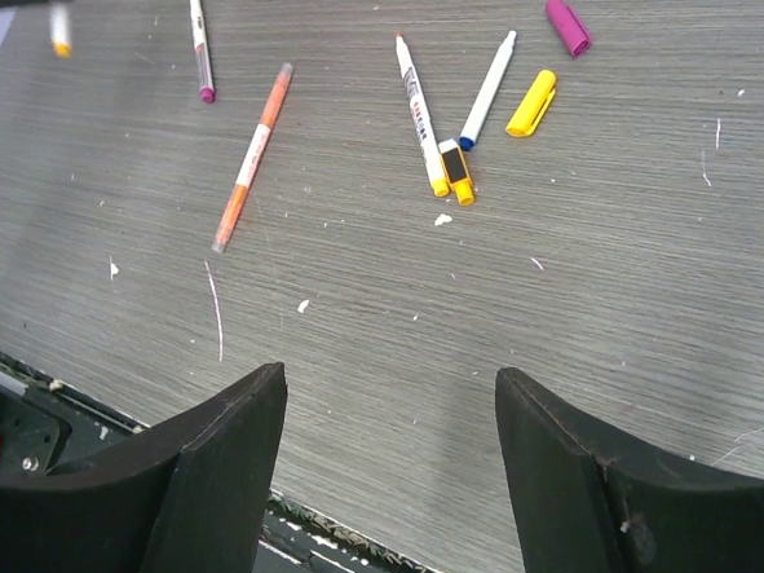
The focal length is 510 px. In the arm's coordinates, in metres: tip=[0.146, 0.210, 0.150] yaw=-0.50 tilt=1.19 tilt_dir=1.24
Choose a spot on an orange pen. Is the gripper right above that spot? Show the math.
Orange pen: at (264, 129)
Spot straight below the gripper: (493, 415)
Offset right in the picture ≈ -0.156 m
Offset up in the picture ≈ 0.213 m
Picture right, in the arm's axes = (cos(yaw), sin(yaw)) = (cos(-0.50), sin(-0.50)) = (0.878, -0.479)
Picture up, in the arm's axes = (-sin(yaw), cos(yaw)) = (0.479, 0.878)
Move = offset right × picture right + offset up × picture up = -0.156 × (0.878, -0.479) + 0.213 × (0.479, 0.878) = (-0.035, 0.262) m
Target = tip + move = (0.146, 0.210) + (-0.035, 0.262) = (0.111, 0.472) m
Distance to move = √((-0.035)² + 0.262²) = 0.264 m
Lined up (within 0.02 m)? 0.264 ≥ 0.02, so no
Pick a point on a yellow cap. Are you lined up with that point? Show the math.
Yellow cap: at (539, 96)
Spot straight below the gripper: (493, 415)
Offset right in the picture ≈ 0.041 m
Offset up in the picture ≈ 0.182 m
Picture right, in the arm's axes = (cos(yaw), sin(yaw)) = (cos(-0.50), sin(-0.50)) = (0.878, -0.479)
Picture up, in the arm's axes = (-sin(yaw), cos(yaw)) = (0.479, 0.878)
Move = offset right × picture right + offset up × picture up = 0.041 × (0.878, -0.479) + 0.182 × (0.479, 0.878) = (0.123, 0.140) m
Target = tip + move = (0.146, 0.210) + (0.123, 0.140) = (0.269, 0.350) m
Distance to move = √(0.123² + 0.140²) = 0.186 m
Lined up (within 0.02 m)? 0.186 ≥ 0.02, so no
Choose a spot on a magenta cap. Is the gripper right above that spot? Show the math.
Magenta cap: at (577, 44)
Spot straight below the gripper: (493, 415)
Offset right in the picture ≈ 0.064 m
Offset up in the picture ≈ 0.210 m
Picture right, in the arm's axes = (cos(yaw), sin(yaw)) = (cos(-0.50), sin(-0.50)) = (0.878, -0.479)
Picture up, in the arm's axes = (-sin(yaw), cos(yaw)) = (0.479, 0.878)
Move = offset right × picture right + offset up × picture up = 0.064 × (0.878, -0.479) + 0.210 × (0.479, 0.878) = (0.157, 0.154) m
Target = tip + move = (0.146, 0.210) + (0.157, 0.154) = (0.303, 0.364) m
Distance to move = √(0.157² + 0.154²) = 0.220 m
Lined up (within 0.02 m)? 0.220 ≥ 0.02, so no
